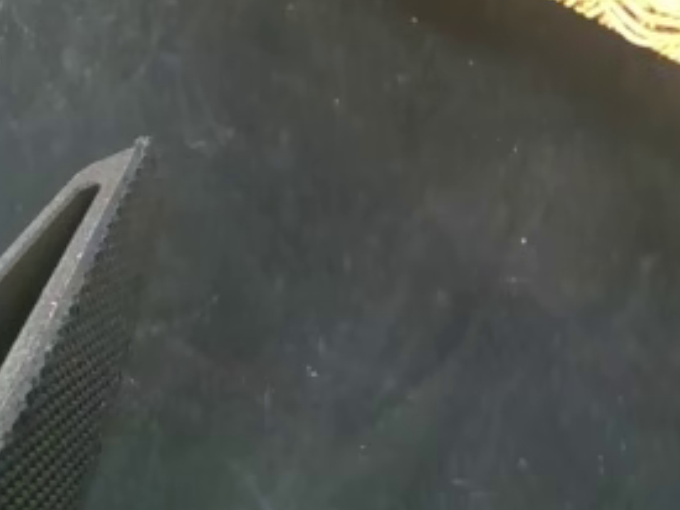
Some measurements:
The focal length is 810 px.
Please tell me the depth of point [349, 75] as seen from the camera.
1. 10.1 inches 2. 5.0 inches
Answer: 1
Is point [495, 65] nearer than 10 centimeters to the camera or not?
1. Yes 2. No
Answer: 2
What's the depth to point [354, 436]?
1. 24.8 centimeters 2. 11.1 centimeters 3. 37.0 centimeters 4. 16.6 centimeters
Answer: 1
